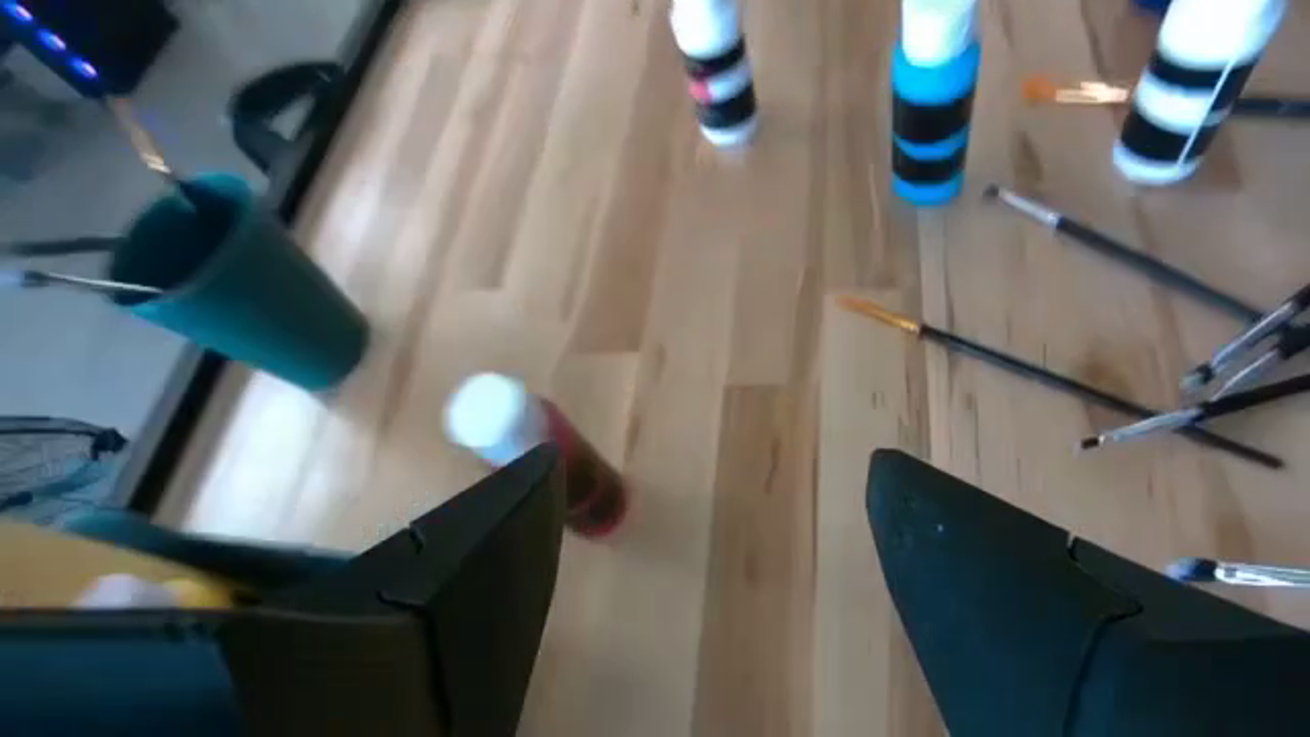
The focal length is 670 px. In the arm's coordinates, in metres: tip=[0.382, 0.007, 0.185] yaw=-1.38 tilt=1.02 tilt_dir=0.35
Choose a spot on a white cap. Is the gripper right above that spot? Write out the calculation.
White cap: pixel (490, 414)
Going straight down, the gripper lands at: (812, 697)
Error right in the image ≈ -0.083 m
Error up in the image ≈ 0.068 m
Image right, in the arm's axes = (cos(yaw), sin(yaw)) = (cos(-1.38), sin(-1.38)) = (0.190, -0.982)
Image up, in the arm's axes = (-sin(yaw), cos(yaw)) = (0.982, 0.190)
Move = error right × image right + error up × image up = -0.083 × (0.190, -0.982) + 0.068 × (0.982, 0.190) = (0.051, 0.094) m
New position = tip + move = (0.382, 0.007) + (0.051, 0.094) = (0.433, 0.101) m
Distance to move = √(0.051² + 0.094²) = 0.107 m
Lined up (within 0.02 m)? 0.107 ≥ 0.02, so no
